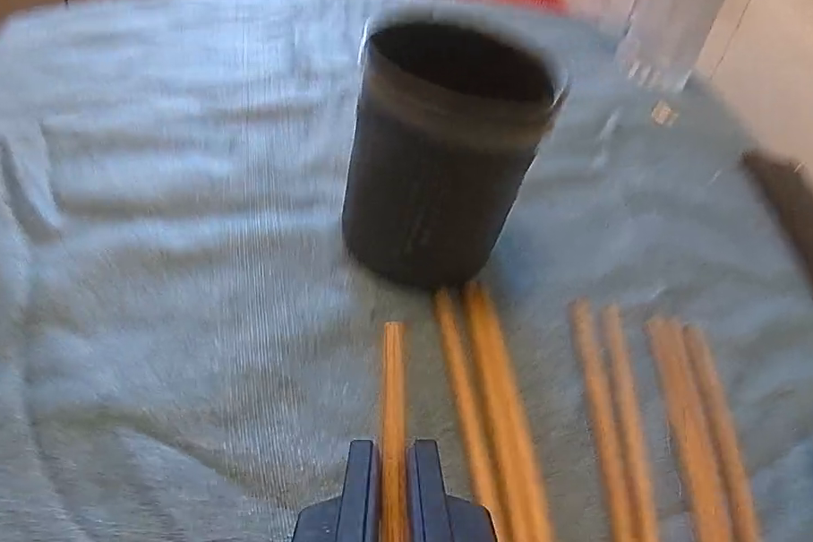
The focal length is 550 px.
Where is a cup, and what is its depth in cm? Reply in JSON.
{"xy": [443, 158], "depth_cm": 19.1}
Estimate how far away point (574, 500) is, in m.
0.20
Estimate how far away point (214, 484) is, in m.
0.18
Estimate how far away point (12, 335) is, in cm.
20.1
